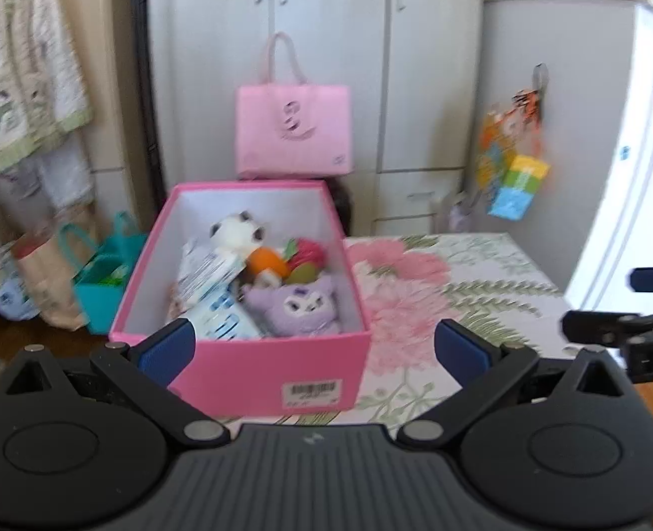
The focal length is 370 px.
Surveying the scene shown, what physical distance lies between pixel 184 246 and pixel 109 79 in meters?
0.846

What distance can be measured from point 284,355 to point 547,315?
15.08 inches

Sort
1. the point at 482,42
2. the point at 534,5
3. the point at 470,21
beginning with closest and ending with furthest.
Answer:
the point at 534,5 < the point at 470,21 < the point at 482,42

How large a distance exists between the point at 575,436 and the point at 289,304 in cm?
34.1

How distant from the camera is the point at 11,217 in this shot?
1099mm

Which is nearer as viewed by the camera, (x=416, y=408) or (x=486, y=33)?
(x=416, y=408)

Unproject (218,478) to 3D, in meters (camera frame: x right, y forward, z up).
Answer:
(-0.015, 0.047, -0.032)

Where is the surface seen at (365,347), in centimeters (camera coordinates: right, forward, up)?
(3.0, 28.1, -6.3)

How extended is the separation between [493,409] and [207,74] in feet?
3.572

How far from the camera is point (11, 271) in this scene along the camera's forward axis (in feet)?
2.886

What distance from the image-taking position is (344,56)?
0.977 m

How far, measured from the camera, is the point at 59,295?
0.929 meters

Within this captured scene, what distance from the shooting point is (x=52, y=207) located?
1.059m

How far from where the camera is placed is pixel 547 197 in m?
0.858

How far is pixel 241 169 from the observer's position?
3.142 feet

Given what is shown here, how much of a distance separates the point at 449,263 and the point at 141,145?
1140 millimetres

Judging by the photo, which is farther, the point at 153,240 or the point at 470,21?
the point at 470,21

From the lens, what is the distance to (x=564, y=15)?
640mm

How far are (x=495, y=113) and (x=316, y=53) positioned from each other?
1.809 ft

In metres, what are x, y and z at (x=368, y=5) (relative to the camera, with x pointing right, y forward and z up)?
(0.131, 0.895, 0.752)

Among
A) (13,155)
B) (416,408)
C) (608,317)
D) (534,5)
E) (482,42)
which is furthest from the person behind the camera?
(482,42)

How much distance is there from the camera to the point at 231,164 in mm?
1095
